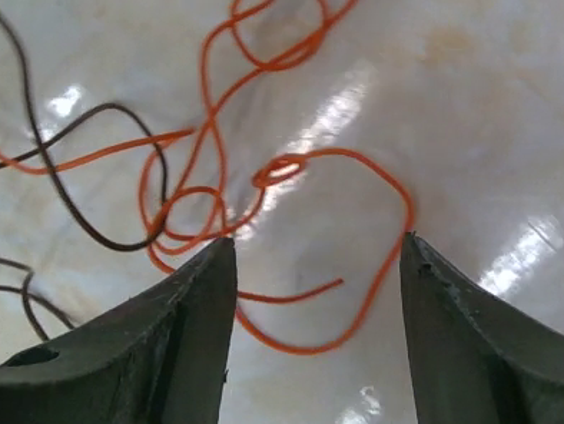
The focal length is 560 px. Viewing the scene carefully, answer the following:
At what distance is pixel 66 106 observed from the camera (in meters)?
0.188

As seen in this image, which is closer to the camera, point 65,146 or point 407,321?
point 407,321

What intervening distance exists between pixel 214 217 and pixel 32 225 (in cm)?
6.4

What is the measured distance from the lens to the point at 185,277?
0.378 feet

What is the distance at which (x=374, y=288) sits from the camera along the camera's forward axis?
0.577ft

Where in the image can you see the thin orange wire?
[281,169]

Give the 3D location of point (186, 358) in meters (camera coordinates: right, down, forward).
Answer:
(-0.016, 0.024, 0.098)

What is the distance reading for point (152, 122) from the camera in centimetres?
18.3

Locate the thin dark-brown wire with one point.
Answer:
(20, 62)

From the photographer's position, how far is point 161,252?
190 millimetres

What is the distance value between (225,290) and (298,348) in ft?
0.202

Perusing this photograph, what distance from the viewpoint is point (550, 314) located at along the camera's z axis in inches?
6.51

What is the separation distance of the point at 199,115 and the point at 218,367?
3.31 inches

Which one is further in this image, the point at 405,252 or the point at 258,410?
the point at 258,410

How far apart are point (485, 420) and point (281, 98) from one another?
0.121 meters

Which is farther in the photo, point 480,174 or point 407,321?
point 480,174

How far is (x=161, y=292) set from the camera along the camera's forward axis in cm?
10.6

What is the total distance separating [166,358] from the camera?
85mm

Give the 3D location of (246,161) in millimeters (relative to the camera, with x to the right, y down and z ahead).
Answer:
(-11, -16, 178)
